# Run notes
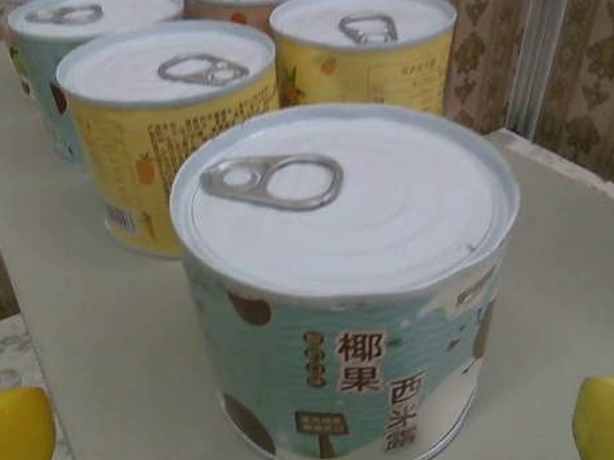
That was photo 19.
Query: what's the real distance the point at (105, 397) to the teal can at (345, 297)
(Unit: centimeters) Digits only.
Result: 9.1
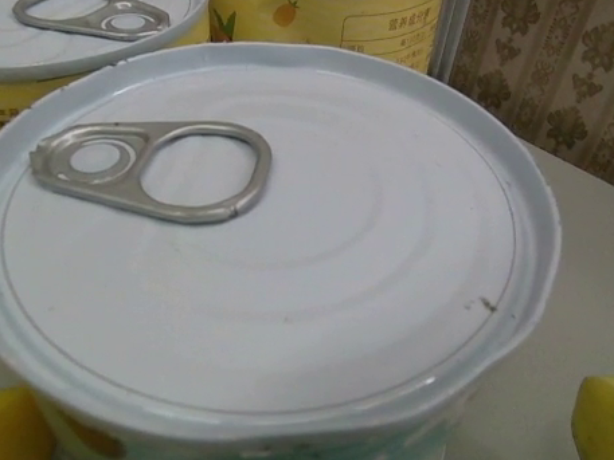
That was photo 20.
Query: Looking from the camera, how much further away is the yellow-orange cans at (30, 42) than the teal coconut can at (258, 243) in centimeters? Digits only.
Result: 3.4
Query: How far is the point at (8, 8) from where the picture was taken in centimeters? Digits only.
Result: 10.6
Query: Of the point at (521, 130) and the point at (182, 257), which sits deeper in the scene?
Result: point at (521, 130)
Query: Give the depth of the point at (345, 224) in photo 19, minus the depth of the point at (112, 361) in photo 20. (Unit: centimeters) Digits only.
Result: 5.7
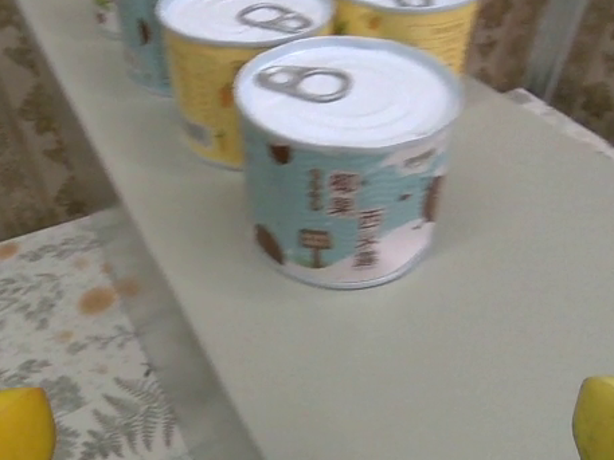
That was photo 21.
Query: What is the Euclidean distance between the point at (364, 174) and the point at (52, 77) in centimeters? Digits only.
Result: 25.5
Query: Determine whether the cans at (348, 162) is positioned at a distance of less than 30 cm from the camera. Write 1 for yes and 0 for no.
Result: 1
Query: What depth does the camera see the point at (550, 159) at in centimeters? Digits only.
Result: 24.8
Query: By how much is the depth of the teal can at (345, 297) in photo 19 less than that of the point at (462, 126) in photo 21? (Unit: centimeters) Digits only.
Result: 17.8
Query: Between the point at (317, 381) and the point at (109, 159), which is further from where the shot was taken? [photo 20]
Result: point at (109, 159)
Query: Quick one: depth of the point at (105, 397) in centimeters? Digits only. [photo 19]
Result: 14.5
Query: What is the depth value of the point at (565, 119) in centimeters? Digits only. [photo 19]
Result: 92.4
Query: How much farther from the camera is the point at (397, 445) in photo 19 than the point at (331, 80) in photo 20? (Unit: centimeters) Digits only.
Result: 2.9
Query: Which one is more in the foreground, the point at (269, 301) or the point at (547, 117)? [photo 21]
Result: point at (269, 301)
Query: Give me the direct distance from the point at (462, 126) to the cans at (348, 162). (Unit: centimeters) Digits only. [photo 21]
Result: 13.9
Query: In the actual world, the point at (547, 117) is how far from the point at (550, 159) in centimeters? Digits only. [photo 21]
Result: 76.3
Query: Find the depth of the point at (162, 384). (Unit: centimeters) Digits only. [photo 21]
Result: 49.7
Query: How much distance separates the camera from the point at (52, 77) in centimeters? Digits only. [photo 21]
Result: 32.0
